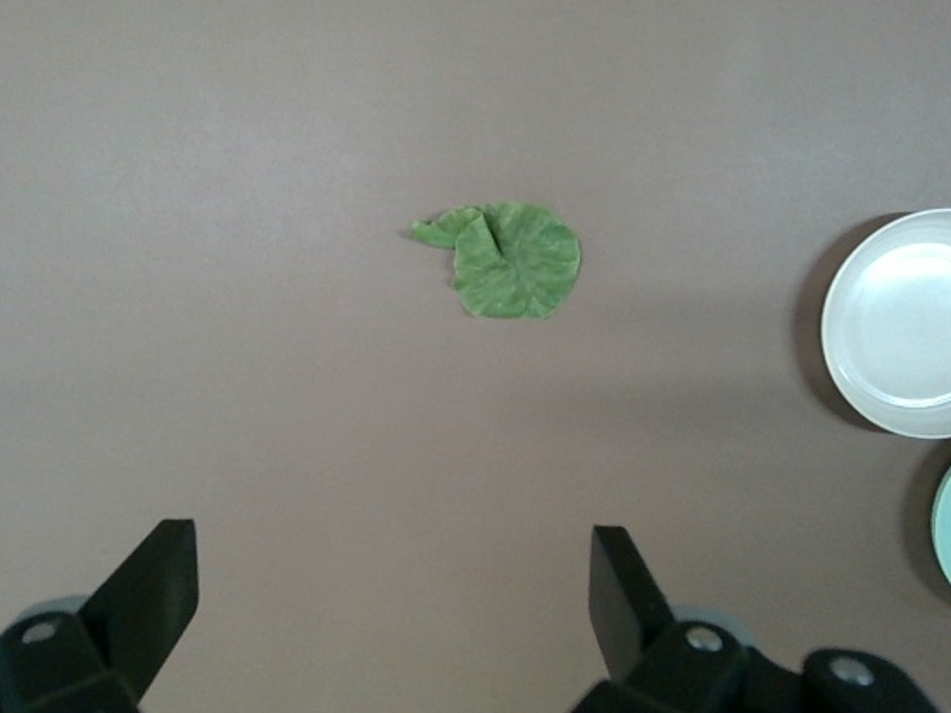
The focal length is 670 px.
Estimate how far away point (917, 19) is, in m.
0.558
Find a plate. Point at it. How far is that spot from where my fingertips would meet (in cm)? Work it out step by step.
Where the fingertips would meet: pixel (394, 559), depth ≈ 16.4 cm
Plate: pixel (905, 297), depth ≈ 57.6 cm
Forward = object depth - fingertip depth = 57.6 - 16.4 = 41.2 cm
Right of the fingertips ≈ 41.7 cm
Down from the fingertips ≈ -6.9 cm
Total distance = √(forward² + right² + down²) = √(41.2² + 41.7² + (-6.9)²) = 59.0 cm
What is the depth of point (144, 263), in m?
0.605
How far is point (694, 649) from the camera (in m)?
0.102
